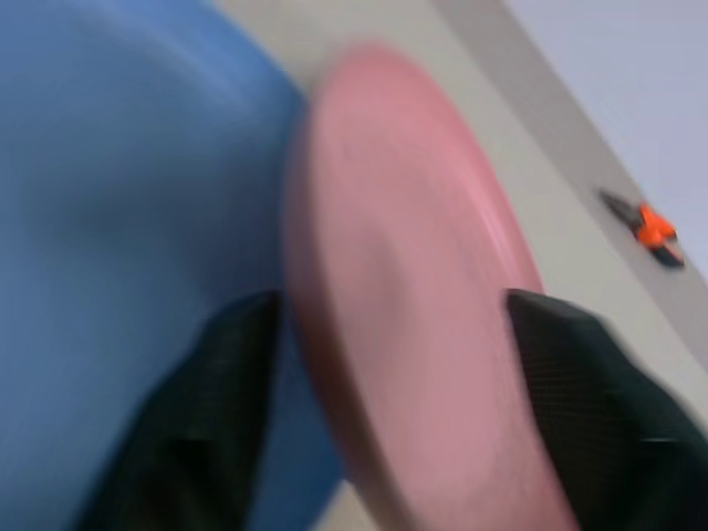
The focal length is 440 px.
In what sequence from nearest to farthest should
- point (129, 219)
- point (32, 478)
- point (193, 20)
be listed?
point (32, 478) < point (129, 219) < point (193, 20)

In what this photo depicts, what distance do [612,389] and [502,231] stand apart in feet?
0.583

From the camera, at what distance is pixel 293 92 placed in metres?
0.170

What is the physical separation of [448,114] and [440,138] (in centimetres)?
2.6

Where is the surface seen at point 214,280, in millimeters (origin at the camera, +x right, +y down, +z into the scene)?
(-41, 4, 128)

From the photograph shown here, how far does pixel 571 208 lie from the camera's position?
37.1cm

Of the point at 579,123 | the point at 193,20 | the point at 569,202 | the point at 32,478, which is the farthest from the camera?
the point at 579,123

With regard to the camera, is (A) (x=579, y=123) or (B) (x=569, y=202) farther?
(A) (x=579, y=123)

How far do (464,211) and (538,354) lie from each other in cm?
14.0

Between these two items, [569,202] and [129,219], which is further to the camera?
[569,202]

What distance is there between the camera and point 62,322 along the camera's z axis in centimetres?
10.1

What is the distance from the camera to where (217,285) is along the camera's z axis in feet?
0.419

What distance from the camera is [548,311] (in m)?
0.084

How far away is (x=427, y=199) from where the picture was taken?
7.70 inches

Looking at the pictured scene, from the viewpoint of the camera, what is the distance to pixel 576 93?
50.3 centimetres

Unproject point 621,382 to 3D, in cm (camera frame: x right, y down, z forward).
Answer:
(4.1, 1.8, 6.6)

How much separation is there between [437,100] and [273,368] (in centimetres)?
19.2

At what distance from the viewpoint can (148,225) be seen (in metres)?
0.124

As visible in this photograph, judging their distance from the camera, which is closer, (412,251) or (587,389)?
(587,389)

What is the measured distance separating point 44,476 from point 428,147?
186mm

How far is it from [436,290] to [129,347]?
0.373 feet

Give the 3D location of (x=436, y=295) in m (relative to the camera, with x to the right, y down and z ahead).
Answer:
(0.033, 0.012, 0.176)

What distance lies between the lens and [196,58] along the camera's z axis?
0.154 meters
